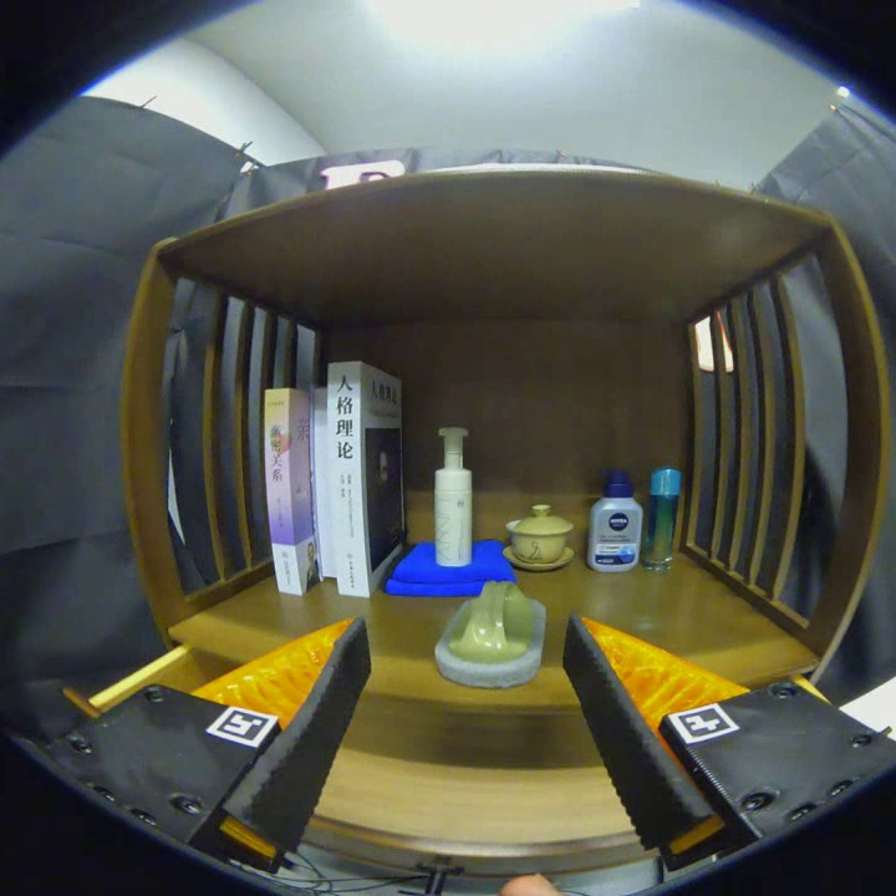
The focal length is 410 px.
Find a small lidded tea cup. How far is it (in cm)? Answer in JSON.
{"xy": [539, 536], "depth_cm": 45.2}
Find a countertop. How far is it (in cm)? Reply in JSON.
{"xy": [662, 616], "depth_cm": 32.9}
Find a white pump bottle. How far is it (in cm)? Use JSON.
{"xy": [453, 497], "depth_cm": 45.1}
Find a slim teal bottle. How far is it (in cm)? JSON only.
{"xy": [662, 517], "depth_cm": 44.6}
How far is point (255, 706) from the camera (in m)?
0.075
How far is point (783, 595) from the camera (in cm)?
27.6
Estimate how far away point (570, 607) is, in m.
0.365
